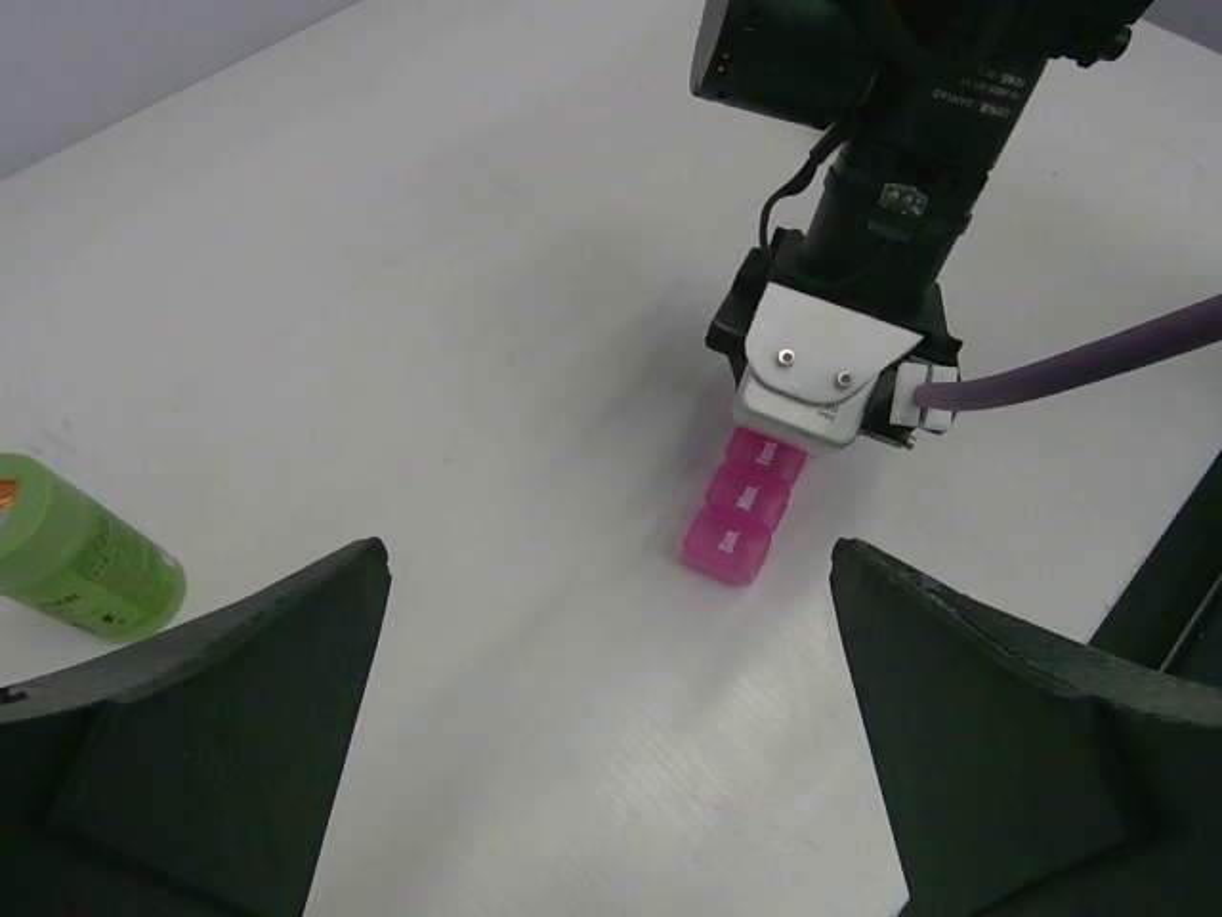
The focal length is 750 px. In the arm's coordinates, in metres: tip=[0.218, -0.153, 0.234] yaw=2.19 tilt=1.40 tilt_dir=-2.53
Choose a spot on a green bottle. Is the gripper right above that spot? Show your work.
Green bottle: pixel (79, 564)
Where the gripper would land: (606, 748)
Offset right in the image ≈ -0.215 m
Offset up in the image ≈ 0.057 m
Image right, in the arm's axes = (cos(yaw), sin(yaw)) = (cos(2.19), sin(2.19)) = (-0.580, 0.814)
Image up, in the arm's axes = (-sin(yaw), cos(yaw)) = (-0.814, -0.580)
Move = offset right * image right + offset up * image up = -0.215 * (-0.580, 0.814) + 0.057 * (-0.814, -0.580) = (0.078, -0.208) m
New position = tip + move = (0.218, -0.153) + (0.078, -0.208) = (0.296, -0.361) m
Length of the move = sqrt(0.078^2 + (-0.208)^2) = 0.222 m
Lined up (within 0.02 m)? 0.222 >= 0.02, so no
